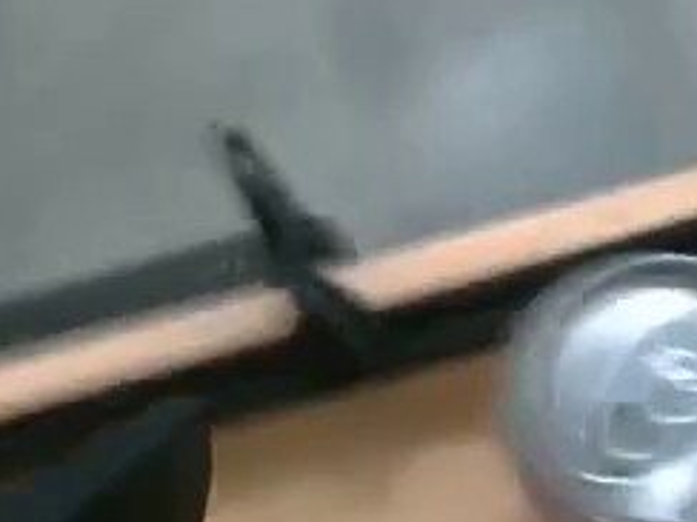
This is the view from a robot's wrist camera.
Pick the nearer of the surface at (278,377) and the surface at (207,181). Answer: The surface at (278,377)
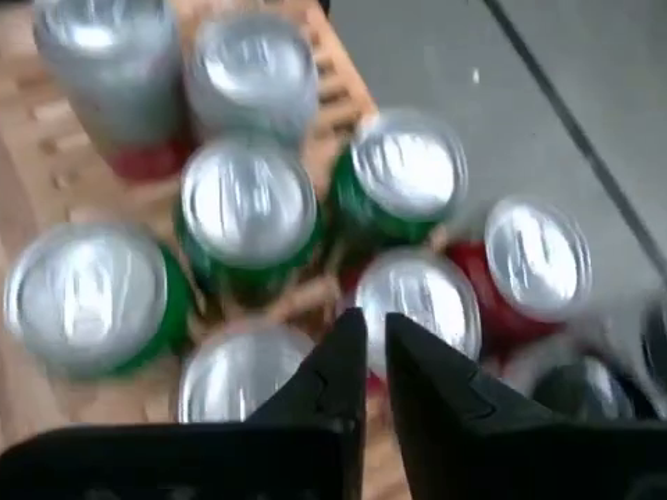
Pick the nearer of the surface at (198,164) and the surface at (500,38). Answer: The surface at (198,164)
